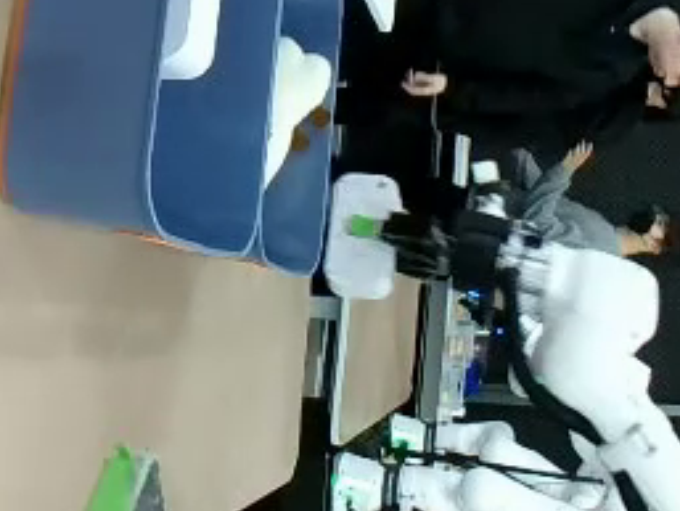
Let me know whether the baskets located at column 88, row 33 is farther from the camera than 30 centimetres. Answer yes or no. yes
Tell me the distance from the viewpoint to point column 186, row 417. Give it in cm. Roughly 79.7 centimetres.
How much distance separates the camera from point column 384, row 427 (cm)? Depth: 256.5 centimetres.
Identify the one closer to the camera: point column 347, row 329 or point column 67, row 247. It's point column 67, row 247.
Depth of point column 218, row 406 from the viewer (cm)? The depth is 88.4 centimetres.
What is the depth value of point column 220, row 170 (cm)? I'd say 66.3 centimetres.
So how far away from us is point column 255, row 160 in this picture (cm)? Approximately 66.0 centimetres.
How far apart, point to point, are point column 384, row 427 and the baskets located at column 88, row 33 (cm)? Looks like 217.9 centimetres.
